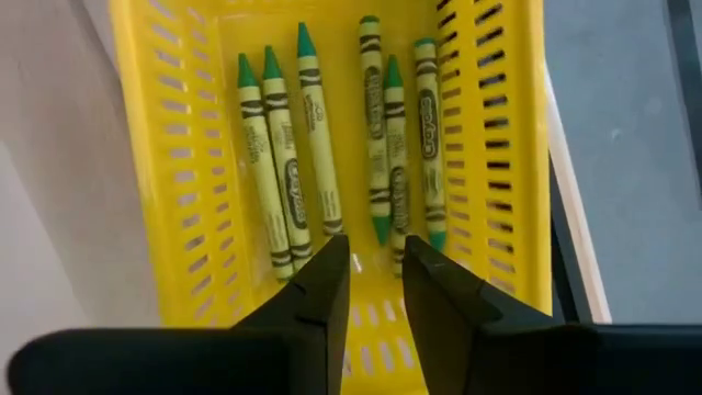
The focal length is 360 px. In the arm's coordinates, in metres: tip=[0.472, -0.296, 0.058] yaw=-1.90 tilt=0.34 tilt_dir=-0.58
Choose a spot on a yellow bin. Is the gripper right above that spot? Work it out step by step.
Yellow bin: at (512, 165)
Going straight down, the gripper lands at: (363, 235)
Error right in the picture: about 0.042 m
Error up in the picture: about 0.027 m
Picture right, in the arm's axes = (cos(yaw), sin(yaw)) = (cos(-1.90), sin(-1.90)) = (-0.323, -0.946)
Picture up, in the arm's axes = (-sin(yaw), cos(yaw)) = (0.946, -0.323)
Move = error right * picture right + error up * picture up = 0.042 * (-0.323, -0.946) + 0.027 * (0.946, -0.323) = (0.012, -0.048) m
Target = tip + move = (0.472, -0.296) + (0.012, -0.048) = (0.484, -0.344) m
Length of the move = sqrt(0.012^2 + (-0.048)^2) = 0.049 m
Lined up (within 0.02 m)? 0.049 >= 0.02, so no
